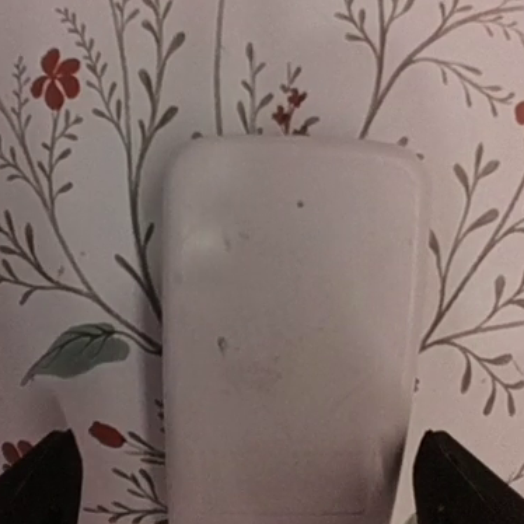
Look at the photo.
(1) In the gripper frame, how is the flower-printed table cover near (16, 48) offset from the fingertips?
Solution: left 5.9 centimeters / up 8.1 centimeters / forward 5.2 centimeters
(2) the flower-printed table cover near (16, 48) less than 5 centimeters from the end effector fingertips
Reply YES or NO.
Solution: NO
